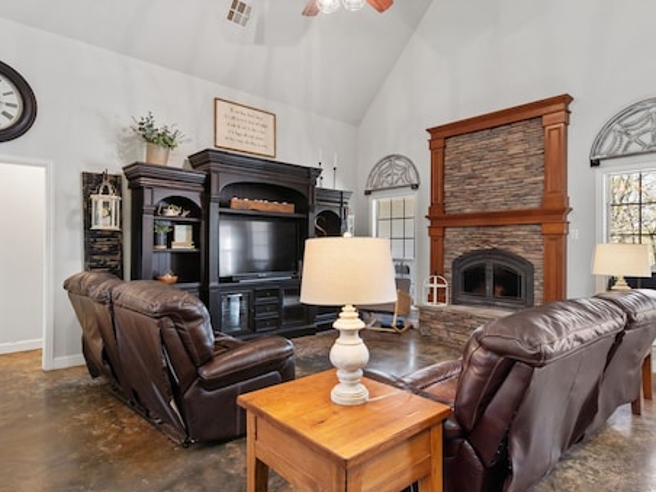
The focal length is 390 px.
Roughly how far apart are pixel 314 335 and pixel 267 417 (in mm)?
4140

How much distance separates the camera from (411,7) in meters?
5.65

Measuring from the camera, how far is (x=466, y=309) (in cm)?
491

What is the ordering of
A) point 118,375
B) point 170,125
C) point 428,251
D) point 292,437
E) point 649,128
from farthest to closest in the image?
1. point 428,251
2. point 170,125
3. point 649,128
4. point 118,375
5. point 292,437

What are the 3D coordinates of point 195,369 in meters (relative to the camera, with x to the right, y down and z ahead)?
(-0.79, 0.73, 2.37)

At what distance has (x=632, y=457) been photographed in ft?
7.67

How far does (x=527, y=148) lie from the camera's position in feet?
15.9

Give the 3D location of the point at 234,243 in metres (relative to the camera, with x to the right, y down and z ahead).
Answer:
(-1.27, -0.04, 5.40)

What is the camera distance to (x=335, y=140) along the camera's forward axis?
682 cm

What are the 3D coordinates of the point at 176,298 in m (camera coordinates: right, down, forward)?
(-0.86, 0.29, 2.26)

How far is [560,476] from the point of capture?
215cm

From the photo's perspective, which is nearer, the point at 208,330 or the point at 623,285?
the point at 208,330

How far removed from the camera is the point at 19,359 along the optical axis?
4560 mm

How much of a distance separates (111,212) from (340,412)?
3769 millimetres

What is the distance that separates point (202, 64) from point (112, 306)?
3.55 metres

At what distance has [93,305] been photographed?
9.93 feet

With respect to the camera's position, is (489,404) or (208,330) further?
(208,330)

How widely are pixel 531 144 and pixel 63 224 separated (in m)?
5.42

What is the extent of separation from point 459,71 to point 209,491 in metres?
5.72

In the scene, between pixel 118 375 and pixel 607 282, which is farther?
pixel 607 282

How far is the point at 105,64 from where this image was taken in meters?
4.43

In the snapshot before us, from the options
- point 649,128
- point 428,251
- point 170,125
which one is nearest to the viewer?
point 649,128

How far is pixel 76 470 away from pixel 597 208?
17.0 ft
